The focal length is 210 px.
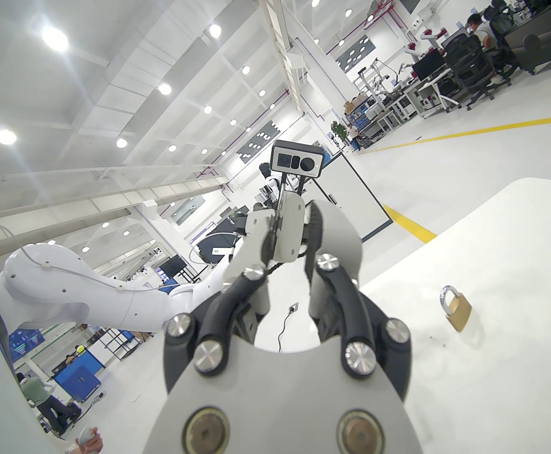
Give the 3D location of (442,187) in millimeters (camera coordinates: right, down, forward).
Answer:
(1618, -297, 2005)

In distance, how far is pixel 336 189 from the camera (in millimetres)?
2056

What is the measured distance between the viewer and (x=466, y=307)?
0.28m

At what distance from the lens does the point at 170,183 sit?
610.2 centimetres

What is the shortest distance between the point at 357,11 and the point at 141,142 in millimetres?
7087

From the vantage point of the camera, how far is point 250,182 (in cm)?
609.6

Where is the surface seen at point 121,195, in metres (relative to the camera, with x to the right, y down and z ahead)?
(-3.967, -0.540, 4.896)

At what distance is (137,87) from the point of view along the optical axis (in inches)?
130.18

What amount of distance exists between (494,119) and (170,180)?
7.05m

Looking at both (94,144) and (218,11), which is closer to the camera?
(218,11)

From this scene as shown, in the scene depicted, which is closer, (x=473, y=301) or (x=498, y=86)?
(x=473, y=301)

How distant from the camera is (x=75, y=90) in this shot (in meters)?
2.69

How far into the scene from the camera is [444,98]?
364.8 centimetres

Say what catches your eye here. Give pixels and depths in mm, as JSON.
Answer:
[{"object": "brass padlock", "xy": [457, 308], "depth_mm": 275}]

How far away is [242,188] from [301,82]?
150.27 inches

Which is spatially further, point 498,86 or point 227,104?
point 227,104

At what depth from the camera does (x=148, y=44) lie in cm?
285.3

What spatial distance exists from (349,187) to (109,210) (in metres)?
5.25
